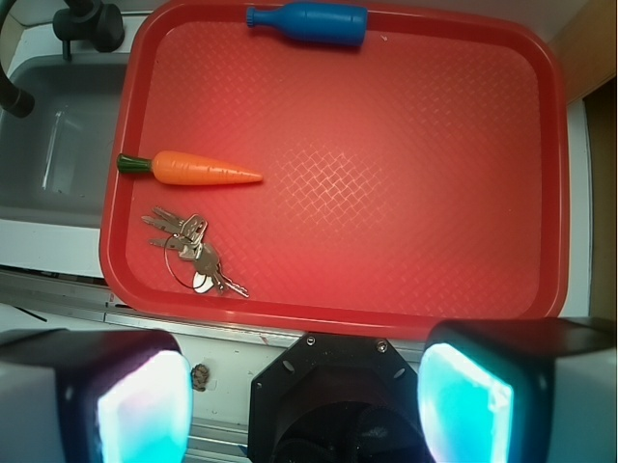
**If I'm looking through this camera, how far away is the spot at pixel x=311, y=70? In mm, please. A rough figure will do.**
The z-distance from the camera to the spot at pixel x=311, y=70 is 303 millimeters.

**Give me the depth of the spot at pixel x=541, y=65. In mm, please. A rough figure will do.**
The distance from the camera to the spot at pixel x=541, y=65 comes out to 290 millimeters.

**How far does the camera sit from the spot at pixel x=177, y=179? In mm, please. A rough figure will do.**
By my estimate, the spot at pixel x=177, y=179 is 277 millimeters from the camera.

**Camera-to-spot at pixel x=427, y=261 range? In mm, please. A rough figure will do.**
By my estimate, the spot at pixel x=427, y=261 is 284 millimeters from the camera.

**Along the viewing direction, how far away is the spot at pixel x=564, y=225? In mm, please. A rough figure will do.**
Along the camera's viewing axis, the spot at pixel x=564, y=225 is 270 millimeters out.

**Please compute the straight-line distance between the spot at pixel x=311, y=70 and the spot at pixel x=427, y=261. In mm, please. A rough figure will do.**
Taking depth into account, the spot at pixel x=311, y=70 and the spot at pixel x=427, y=261 are 211 millimeters apart.

